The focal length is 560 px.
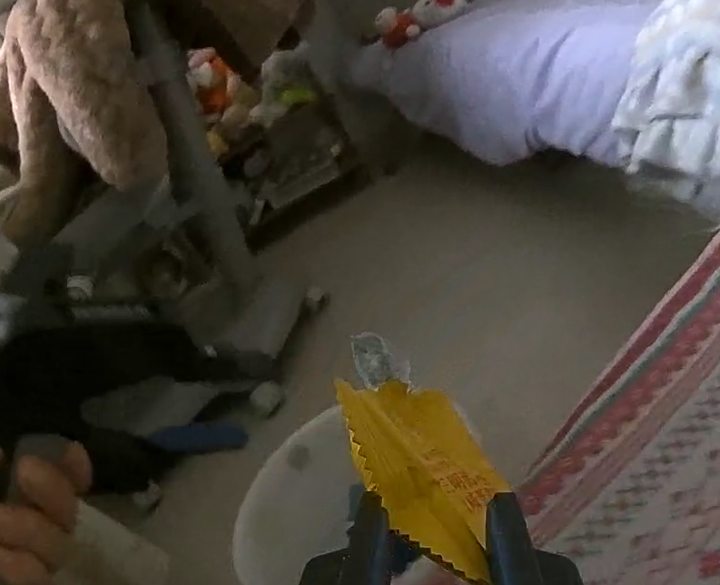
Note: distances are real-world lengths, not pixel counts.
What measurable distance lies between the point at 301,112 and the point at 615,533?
1641mm

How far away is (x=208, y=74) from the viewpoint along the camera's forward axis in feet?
5.087

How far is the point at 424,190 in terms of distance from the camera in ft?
4.947

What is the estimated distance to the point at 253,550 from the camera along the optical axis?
349 mm

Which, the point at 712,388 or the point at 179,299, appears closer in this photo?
the point at 712,388

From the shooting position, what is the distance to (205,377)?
0.815 ft

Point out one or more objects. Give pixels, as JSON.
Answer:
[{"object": "yellow wrapper", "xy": [425, 470]}]

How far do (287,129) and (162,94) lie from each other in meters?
0.769

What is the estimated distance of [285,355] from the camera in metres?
1.137

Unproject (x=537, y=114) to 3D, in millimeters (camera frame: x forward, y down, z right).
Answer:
(812, -285, 266)

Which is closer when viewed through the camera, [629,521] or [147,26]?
[629,521]

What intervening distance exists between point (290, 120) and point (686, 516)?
1670 mm

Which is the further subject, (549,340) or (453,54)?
(453,54)

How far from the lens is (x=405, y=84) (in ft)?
4.259

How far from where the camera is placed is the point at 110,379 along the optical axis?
217 millimetres

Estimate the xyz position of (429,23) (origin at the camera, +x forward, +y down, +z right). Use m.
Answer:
(1.233, -0.653, 0.144)

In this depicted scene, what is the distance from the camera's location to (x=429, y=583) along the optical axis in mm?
248

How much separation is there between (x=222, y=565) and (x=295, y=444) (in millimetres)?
476
